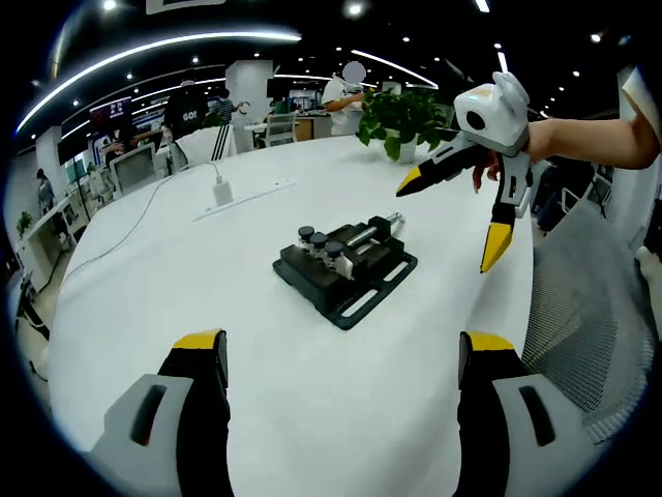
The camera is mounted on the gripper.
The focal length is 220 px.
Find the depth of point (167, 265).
27.3 cm

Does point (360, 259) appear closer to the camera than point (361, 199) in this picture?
yes

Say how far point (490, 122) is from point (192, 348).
26.7 cm

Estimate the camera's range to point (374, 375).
16.6 cm

